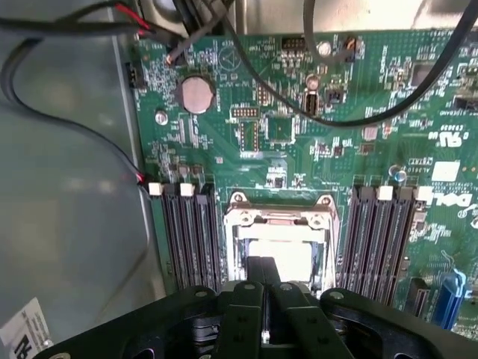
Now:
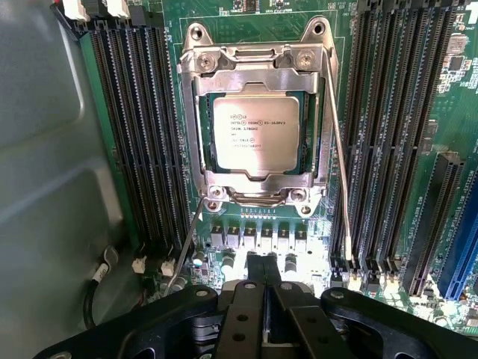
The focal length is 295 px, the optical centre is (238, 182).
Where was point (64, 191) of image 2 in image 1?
[137, 307]
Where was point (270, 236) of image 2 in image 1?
hidden
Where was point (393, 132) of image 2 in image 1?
[379, 265]
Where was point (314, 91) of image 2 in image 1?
[323, 241]
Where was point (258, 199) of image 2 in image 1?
hidden
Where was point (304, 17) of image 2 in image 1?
[315, 193]
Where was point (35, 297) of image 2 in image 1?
out of view
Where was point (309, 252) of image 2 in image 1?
hidden
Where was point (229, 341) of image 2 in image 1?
on the gripper
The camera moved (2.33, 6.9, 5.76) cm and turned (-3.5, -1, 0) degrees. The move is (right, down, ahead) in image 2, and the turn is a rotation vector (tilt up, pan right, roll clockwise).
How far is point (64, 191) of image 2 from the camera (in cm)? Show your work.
In image 1: (137, 307)
Lens distortion: small
Corrected for the turn = (137, 307) rotated by (3.5, 1, 0) degrees = (145, 286)
Shift in y = 286 - 191 = 95 px
Pixels from centre = 286 - 182 = 104 px
Depth = (focal length * move down - pixels from centre * move ahead) / shift = (295 * 6.9 - 104 * 5.76) / 95 = (2035.5 - 599.04) / 95 = 1436.46 / 95 = 15.1 cm
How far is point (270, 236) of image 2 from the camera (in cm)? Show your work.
In image 1: hidden, so can't triangulate
Depth ~ 18.0 cm
